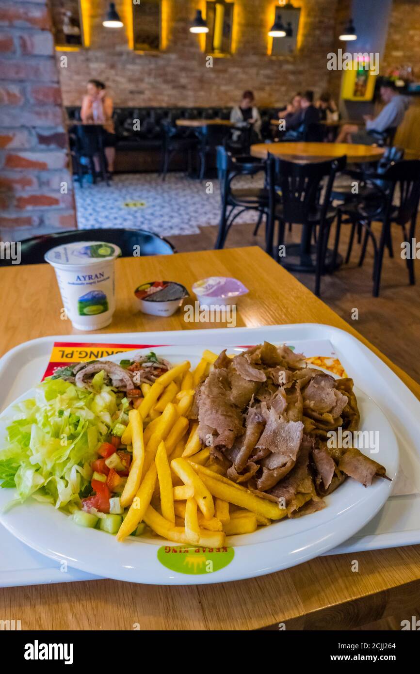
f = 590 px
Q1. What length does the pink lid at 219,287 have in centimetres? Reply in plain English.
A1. Roughly 6.1 cm.

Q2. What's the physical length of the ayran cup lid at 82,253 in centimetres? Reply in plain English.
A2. About 7.4 cm, I think.

